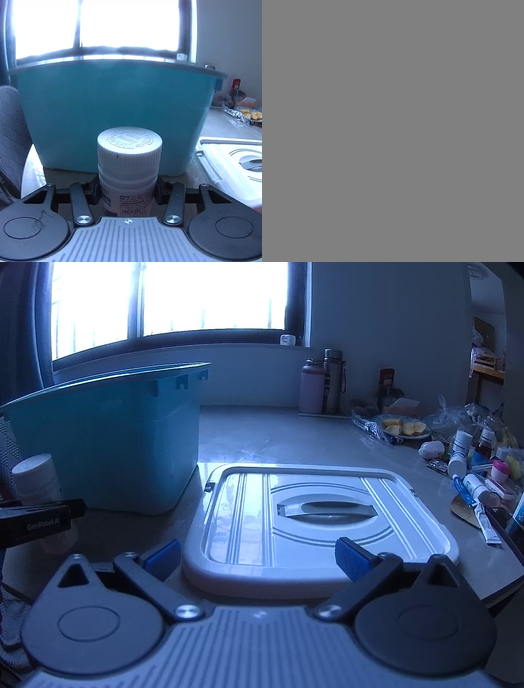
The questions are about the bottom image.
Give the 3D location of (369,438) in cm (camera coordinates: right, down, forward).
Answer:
(28.8, -11.8, 59.5)

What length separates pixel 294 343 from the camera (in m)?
0.793

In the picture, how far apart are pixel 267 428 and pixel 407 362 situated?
0.666 meters

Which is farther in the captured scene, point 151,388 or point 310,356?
point 310,356

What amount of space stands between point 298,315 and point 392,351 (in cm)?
39.6

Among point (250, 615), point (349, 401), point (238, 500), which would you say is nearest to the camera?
point (250, 615)

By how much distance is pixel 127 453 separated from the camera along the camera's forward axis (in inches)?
9.12

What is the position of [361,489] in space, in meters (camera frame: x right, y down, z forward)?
(0.146, 0.009, 0.334)

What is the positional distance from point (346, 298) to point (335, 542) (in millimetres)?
886

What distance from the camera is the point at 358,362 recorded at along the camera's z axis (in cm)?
77.8

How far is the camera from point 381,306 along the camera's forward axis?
66.3 centimetres

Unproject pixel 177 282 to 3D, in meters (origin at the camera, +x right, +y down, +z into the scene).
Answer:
(-0.364, -0.883, 0.753)

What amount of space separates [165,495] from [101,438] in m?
0.103

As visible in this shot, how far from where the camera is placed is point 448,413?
1.934 feet

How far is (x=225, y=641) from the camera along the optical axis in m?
0.046

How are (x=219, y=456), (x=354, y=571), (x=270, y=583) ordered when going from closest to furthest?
(x=354, y=571)
(x=270, y=583)
(x=219, y=456)

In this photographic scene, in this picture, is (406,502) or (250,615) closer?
(250,615)

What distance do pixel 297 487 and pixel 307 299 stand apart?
0.819m

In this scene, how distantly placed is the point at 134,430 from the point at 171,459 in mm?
60

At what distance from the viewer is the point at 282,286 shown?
2.609 ft

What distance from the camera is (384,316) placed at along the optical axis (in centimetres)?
68.0

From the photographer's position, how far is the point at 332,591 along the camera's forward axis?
0.187 m

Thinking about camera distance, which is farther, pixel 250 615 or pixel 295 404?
pixel 295 404
